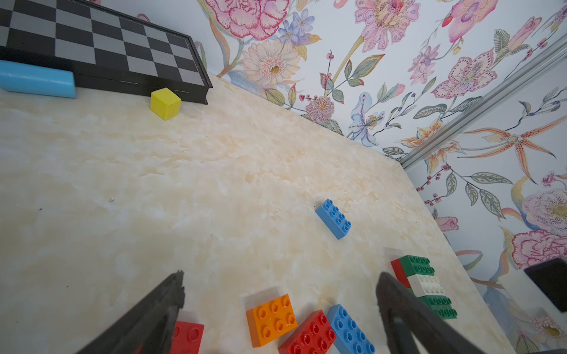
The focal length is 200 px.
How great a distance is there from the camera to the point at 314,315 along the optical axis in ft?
0.797

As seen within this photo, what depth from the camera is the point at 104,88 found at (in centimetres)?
28.5

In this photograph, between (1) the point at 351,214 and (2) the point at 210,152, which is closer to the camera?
(2) the point at 210,152

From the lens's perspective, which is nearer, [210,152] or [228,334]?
[228,334]

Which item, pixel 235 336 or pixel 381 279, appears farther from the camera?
pixel 235 336

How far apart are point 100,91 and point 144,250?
0.233 metres

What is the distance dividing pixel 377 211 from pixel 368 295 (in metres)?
0.212

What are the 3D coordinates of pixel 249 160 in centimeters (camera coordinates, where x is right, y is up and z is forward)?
(-5.6, 2.2, 36.2)

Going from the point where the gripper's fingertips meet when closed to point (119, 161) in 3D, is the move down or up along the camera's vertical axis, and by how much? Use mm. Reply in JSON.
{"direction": "up", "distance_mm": 63}

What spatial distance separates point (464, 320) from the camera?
1.346 ft

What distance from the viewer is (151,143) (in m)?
0.279

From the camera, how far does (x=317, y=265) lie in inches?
11.97

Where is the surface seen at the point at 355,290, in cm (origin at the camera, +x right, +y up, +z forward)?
(11.8, -17.5, 31.4)

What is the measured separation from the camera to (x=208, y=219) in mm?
259

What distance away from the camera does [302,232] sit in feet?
1.071

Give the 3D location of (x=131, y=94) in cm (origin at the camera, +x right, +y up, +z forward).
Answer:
(-23.2, 11.4, 30.9)

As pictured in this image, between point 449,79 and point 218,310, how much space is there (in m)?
0.769

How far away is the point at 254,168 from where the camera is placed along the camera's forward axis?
0.354 meters

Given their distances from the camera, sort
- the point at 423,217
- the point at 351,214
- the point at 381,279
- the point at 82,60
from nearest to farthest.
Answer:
the point at 381,279 < the point at 82,60 < the point at 351,214 < the point at 423,217

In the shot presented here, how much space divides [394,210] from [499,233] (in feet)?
1.033

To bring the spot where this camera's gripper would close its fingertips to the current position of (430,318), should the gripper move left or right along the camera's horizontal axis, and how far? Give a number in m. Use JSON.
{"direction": "right", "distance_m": 0.050}

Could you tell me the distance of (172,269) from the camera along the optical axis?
0.208m

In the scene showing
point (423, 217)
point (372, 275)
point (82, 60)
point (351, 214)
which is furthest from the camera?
point (423, 217)

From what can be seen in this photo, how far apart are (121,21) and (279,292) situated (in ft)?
1.564

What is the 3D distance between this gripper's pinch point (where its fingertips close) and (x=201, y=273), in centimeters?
16.1

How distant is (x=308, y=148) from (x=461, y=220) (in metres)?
0.562

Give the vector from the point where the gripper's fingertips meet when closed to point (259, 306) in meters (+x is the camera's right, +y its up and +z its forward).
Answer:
(-0.023, -0.083, 0.116)
